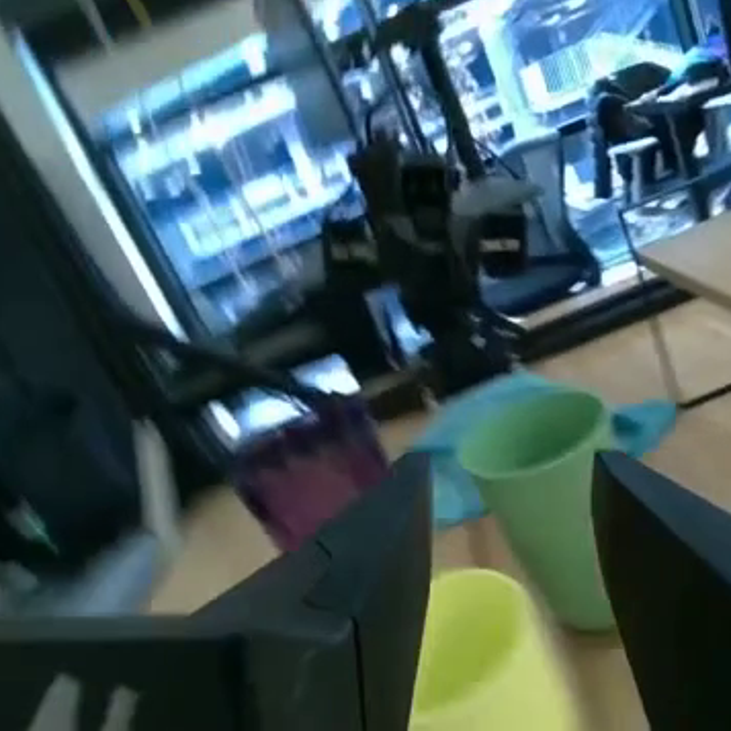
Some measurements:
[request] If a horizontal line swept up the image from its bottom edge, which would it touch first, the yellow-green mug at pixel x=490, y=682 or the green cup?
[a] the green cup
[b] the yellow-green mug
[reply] b
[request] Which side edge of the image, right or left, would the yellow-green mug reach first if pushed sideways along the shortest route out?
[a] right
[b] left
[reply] a
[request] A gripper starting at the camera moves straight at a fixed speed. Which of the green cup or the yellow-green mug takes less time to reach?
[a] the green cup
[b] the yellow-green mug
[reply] b
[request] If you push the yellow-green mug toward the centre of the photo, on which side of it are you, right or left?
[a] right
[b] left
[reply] a
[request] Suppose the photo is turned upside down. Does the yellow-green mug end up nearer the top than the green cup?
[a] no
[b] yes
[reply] b
